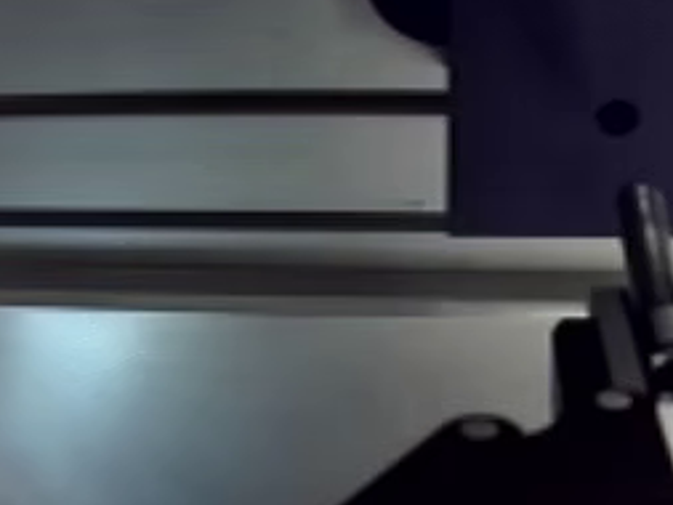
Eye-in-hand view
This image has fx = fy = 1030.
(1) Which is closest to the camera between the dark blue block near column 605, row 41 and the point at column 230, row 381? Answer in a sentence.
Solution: Comparing the dark blue block near column 605, row 41 and the point at column 230, row 381, the smaller distance from the camera belongs to the dark blue block near column 605, row 41.
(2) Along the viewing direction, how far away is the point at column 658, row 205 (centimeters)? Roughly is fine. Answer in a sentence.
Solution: Measured from the camera, the point at column 658, row 205 is 19 cm away.
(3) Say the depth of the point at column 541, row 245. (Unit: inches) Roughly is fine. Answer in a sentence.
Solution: Measured from the camera, the point at column 541, row 245 is 14 in away.
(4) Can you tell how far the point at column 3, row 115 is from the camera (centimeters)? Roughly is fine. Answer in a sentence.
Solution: The point at column 3, row 115 lies at roughly 32 cm from the camera.
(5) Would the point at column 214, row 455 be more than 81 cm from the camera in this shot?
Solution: no
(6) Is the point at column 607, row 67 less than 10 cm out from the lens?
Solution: no
